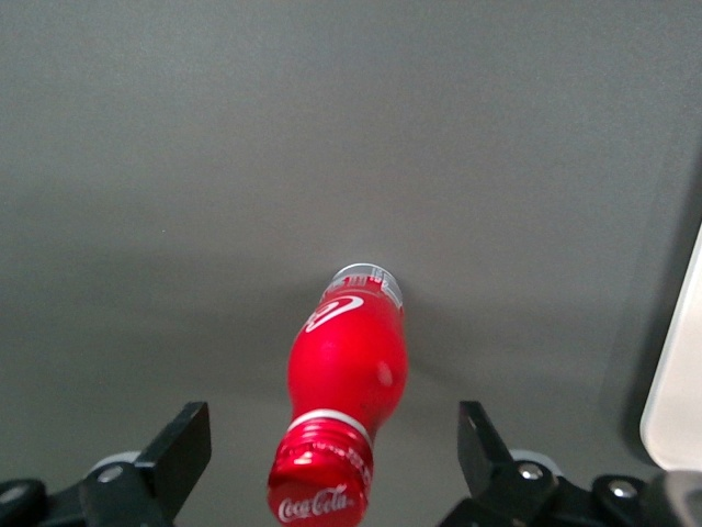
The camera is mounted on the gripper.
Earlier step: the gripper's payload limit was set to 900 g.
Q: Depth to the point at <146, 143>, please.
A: 27.2 centimeters
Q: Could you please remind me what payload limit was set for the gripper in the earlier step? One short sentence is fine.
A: The gripper's payload limit was set to 900 g.
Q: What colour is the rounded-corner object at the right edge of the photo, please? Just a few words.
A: White or off-white
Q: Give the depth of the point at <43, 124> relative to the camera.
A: 27.3 centimeters
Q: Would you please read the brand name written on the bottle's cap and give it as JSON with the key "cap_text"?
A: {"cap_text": "Coca-Cola"}
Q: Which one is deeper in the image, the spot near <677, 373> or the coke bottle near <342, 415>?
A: The spot near <677, 373>
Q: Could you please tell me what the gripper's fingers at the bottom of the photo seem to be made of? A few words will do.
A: Black plastic or metal
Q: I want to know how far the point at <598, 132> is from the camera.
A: 25.8 centimeters
